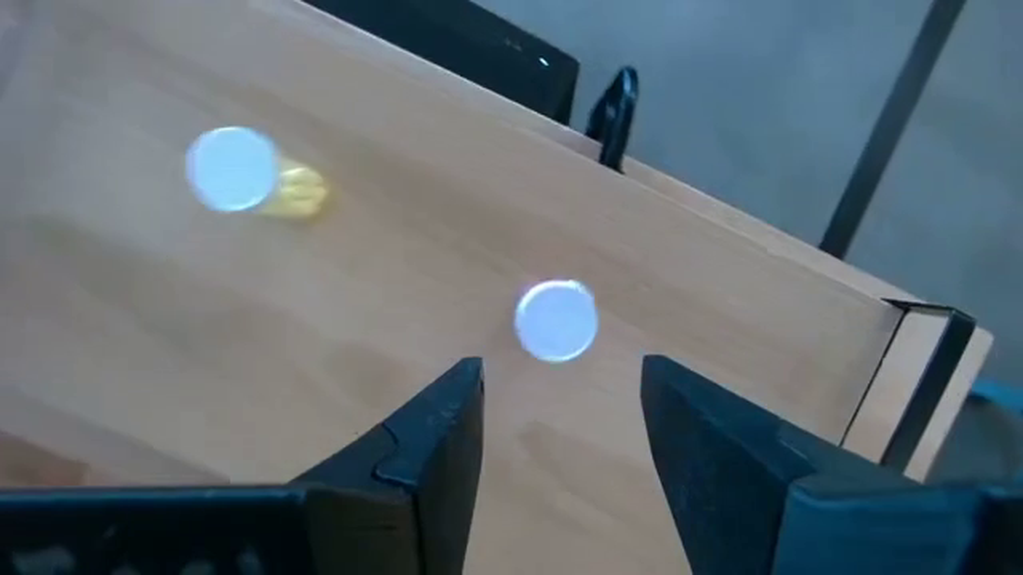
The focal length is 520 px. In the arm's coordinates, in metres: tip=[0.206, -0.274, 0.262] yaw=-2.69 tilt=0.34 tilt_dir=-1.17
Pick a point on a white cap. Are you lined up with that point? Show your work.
White cap: at (555, 312)
Going straight down, the gripper lands at: (552, 341)
Offset right in the picture ≈ 0.001 m
Offset up in the picture ≈ 0.009 m
Picture right, in the arm's axes = (cos(yaw), sin(yaw)) = (cos(-2.69), sin(-2.69)) = (-0.900, -0.436)
Picture up, in the arm's axes = (-sin(yaw), cos(yaw)) = (0.436, -0.900)
Move = offset right × picture right + offset up × picture up = 0.001 × (-0.900, -0.436) + 0.009 × (0.436, -0.900) = (0.003, -0.009) m
New position = tip + move = (0.206, -0.274) + (0.003, -0.009) = (0.209, -0.283) m
Distance to move = √(0.003² + (-0.009)²) = 0.009 m
Lined up (within 0.02 m)? 0.009 < 0.02, so yes
